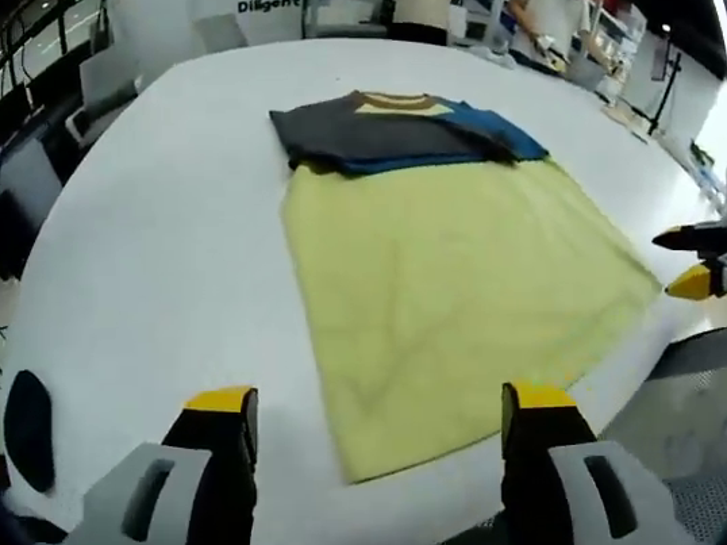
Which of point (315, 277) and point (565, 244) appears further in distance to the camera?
point (565, 244)

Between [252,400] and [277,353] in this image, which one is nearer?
[252,400]

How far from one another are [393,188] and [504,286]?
0.412 feet

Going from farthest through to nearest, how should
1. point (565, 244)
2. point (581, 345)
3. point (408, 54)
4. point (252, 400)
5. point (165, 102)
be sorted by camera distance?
point (408, 54), point (165, 102), point (565, 244), point (581, 345), point (252, 400)

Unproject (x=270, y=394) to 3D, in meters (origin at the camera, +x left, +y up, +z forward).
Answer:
(0.051, -0.066, 0.140)

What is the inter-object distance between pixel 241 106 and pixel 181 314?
0.342 metres

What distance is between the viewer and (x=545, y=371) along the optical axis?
0.153 m

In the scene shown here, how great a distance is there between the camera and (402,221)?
222 millimetres

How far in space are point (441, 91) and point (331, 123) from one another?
27.7 centimetres

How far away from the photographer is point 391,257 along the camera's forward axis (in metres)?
0.199

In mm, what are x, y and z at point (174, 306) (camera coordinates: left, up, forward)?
(129, -24, 164)

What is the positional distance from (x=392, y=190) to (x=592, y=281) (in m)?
0.205

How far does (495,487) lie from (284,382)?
0.133 metres

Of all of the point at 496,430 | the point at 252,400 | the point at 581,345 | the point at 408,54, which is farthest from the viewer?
the point at 408,54

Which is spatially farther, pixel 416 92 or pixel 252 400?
pixel 416 92

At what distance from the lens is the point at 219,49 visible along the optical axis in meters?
1.236

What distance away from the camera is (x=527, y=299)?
18.6 cm

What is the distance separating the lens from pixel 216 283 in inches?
7.00

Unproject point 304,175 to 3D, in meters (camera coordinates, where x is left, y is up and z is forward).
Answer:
(0.053, 0.086, 0.242)

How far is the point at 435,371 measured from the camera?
0.154 metres

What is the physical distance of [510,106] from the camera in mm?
455

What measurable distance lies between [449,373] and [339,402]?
0.064 m

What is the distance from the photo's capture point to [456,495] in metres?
0.111
